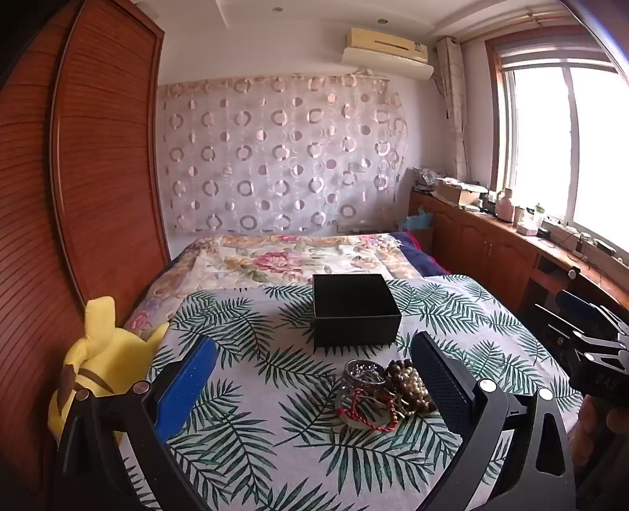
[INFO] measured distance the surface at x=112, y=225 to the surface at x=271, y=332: 86.7 cm.
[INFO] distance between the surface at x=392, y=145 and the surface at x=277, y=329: 219.6 cm.
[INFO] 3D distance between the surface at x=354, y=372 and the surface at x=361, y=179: 210.1 cm.
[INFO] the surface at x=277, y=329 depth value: 38.7 cm.
